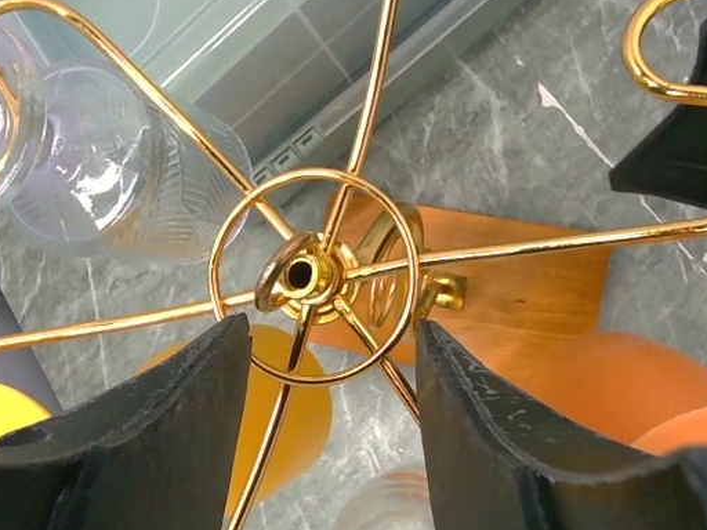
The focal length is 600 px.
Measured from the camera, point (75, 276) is 56.0 centimetres away.
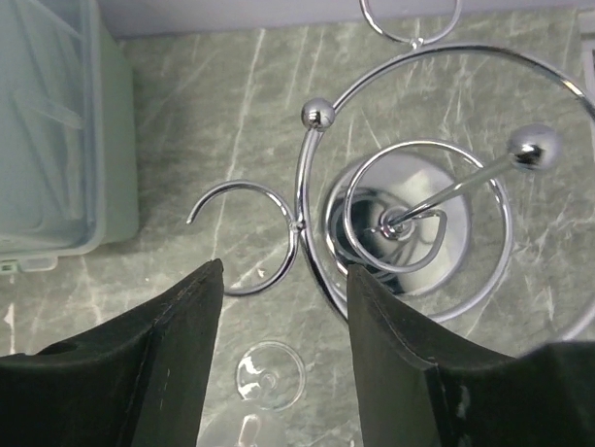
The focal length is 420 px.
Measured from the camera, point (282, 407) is 41.3 centimetres away.
